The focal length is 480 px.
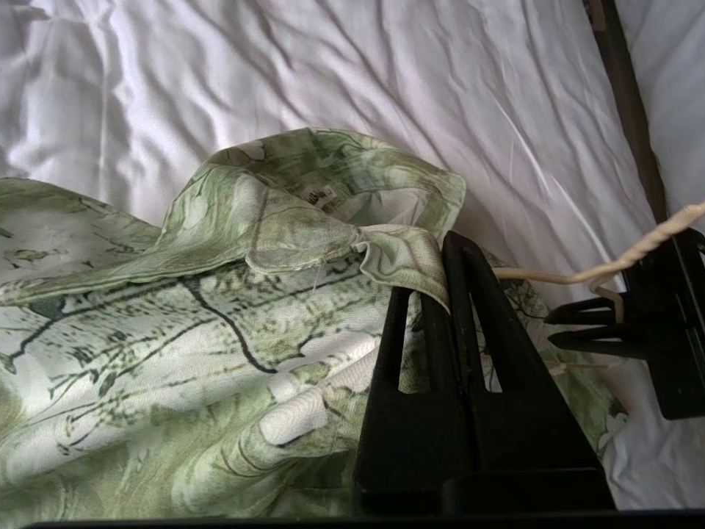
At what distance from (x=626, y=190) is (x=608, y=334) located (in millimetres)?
336

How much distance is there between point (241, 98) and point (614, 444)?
17.26 inches

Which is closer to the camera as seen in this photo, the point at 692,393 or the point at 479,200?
the point at 692,393

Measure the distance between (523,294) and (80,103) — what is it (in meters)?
0.38

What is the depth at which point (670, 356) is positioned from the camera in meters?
0.25

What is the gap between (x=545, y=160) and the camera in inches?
19.70

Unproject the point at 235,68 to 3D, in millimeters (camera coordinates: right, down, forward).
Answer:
(-98, -166, 416)

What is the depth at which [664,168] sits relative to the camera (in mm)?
914

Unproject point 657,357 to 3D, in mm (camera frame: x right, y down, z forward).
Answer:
(177, 54, 260)

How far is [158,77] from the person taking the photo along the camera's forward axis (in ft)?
1.29

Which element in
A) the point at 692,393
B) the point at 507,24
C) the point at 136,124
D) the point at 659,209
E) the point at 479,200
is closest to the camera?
the point at 692,393

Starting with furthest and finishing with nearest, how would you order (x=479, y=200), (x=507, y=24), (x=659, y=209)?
(x=659, y=209) > (x=507, y=24) > (x=479, y=200)

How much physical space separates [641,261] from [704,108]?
0.80m

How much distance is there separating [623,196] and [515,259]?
19.1 centimetres

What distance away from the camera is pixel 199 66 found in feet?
1.33

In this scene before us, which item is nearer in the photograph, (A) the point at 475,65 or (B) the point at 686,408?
(B) the point at 686,408

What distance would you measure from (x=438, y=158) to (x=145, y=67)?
260 mm

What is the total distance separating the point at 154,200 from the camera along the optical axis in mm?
362

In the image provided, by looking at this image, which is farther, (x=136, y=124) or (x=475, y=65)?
(x=475, y=65)

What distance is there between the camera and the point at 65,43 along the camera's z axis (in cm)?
38.4

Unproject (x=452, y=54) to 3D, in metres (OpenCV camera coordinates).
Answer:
(0.109, -0.228, 0.511)

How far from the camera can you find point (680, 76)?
89.0 cm

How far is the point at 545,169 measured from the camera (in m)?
0.50
